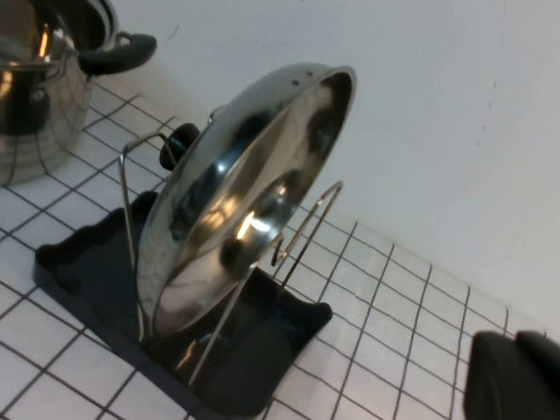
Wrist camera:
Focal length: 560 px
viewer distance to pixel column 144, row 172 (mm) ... 580
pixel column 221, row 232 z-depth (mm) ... 425
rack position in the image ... column 99, row 266
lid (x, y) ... column 240, row 209
